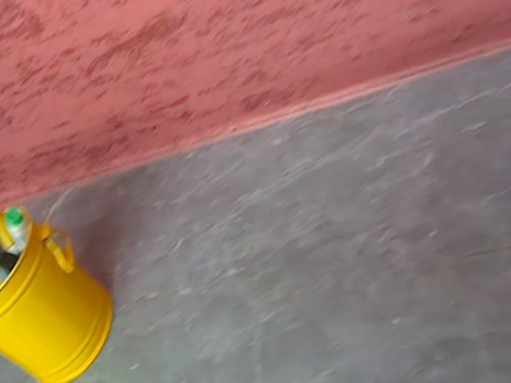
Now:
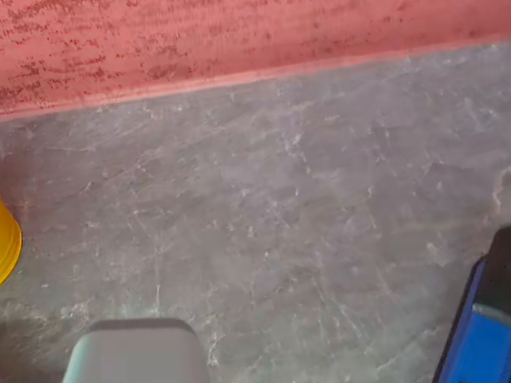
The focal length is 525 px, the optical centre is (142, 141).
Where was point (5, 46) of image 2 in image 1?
[84, 103]
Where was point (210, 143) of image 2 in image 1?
[315, 179]
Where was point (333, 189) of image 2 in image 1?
[485, 223]
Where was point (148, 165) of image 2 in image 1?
[243, 213]
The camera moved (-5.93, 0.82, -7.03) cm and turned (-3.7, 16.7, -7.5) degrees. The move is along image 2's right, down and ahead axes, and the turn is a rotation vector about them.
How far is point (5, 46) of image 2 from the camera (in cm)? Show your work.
In image 1: (84, 103)
Lens distortion: small, but non-square pixels can throw off triangulation
Depth ≈ 59.3 cm
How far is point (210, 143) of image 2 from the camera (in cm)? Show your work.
In image 1: (315, 179)
Lens distortion: small
Corrected for the turn = (315, 179) rotated by (3.7, -16.7, 7.5) degrees = (152, 155)
Disparity in x = 152 − 210 = -58 px
Pixels from centre = 152 − 142 = 10 px
Depth = (focal length × move right − pixels from centre × move ahead) ÷ disparity = (525 × (-5.93) − 10 × (-7.03)) ÷ (-58) = (-3113.25 − (-70.3)) ÷ (-58) = -3042.95 ÷ (-58) = 52.5 cm
